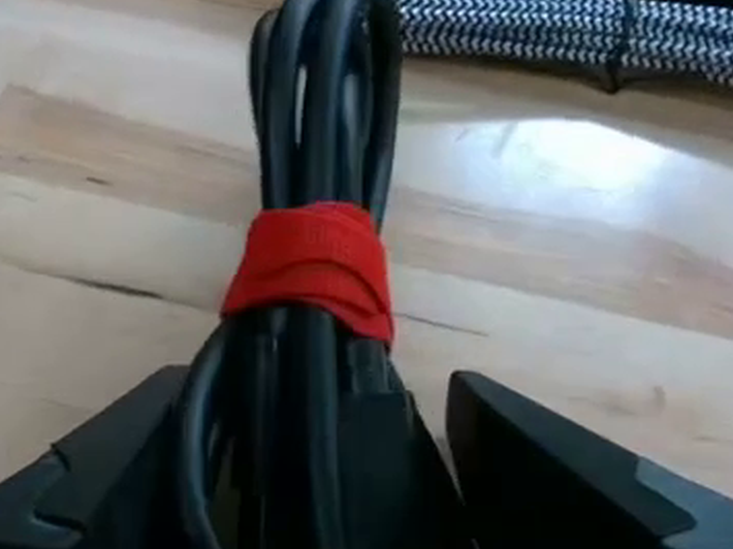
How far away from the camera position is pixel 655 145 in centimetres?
15.6

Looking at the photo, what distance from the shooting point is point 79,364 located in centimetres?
9.9

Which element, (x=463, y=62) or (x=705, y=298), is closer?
(x=705, y=298)

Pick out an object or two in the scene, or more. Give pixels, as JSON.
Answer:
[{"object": "black-and-red cable", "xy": [312, 304]}]

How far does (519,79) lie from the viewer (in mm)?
160

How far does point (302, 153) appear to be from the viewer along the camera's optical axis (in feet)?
0.329

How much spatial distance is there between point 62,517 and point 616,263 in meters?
0.109

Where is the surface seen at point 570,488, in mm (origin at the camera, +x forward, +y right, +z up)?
(73, 21, -22)

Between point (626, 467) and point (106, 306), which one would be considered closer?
point (626, 467)

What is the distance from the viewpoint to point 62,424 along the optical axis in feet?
0.305

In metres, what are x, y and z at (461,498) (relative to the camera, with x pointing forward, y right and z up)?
(0.097, 0.013, -0.032)

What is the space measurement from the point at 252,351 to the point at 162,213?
0.137 feet

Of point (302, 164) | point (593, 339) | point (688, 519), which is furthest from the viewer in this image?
point (593, 339)

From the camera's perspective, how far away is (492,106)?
153mm

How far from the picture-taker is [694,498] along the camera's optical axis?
0.231ft

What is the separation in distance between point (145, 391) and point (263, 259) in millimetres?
25

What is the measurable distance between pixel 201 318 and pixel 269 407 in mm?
27

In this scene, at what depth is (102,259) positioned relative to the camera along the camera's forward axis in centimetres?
11.0
